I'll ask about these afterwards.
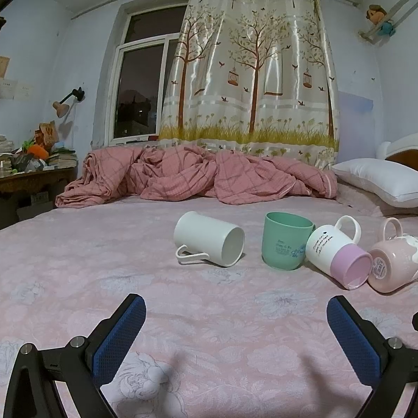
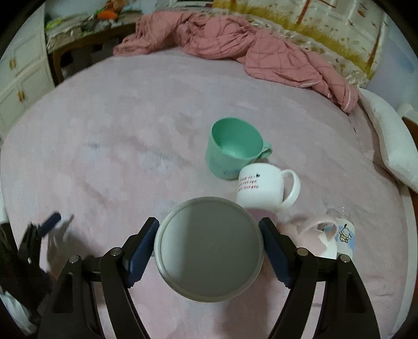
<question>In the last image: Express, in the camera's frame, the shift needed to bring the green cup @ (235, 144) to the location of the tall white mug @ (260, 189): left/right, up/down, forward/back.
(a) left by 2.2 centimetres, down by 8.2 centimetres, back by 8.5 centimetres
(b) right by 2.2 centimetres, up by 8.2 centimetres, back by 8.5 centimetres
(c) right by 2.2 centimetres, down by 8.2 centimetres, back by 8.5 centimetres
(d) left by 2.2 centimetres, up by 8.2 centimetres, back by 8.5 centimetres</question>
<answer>c</answer>
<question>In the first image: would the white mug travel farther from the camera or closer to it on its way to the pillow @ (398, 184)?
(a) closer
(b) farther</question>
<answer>b</answer>
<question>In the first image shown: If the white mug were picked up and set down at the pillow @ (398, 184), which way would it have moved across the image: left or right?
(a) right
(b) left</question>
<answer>a</answer>
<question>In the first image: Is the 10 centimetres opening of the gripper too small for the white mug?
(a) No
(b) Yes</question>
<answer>a</answer>
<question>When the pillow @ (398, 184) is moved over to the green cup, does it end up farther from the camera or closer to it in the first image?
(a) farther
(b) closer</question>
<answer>b</answer>
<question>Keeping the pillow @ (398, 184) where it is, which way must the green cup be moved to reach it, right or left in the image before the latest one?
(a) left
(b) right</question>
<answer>b</answer>
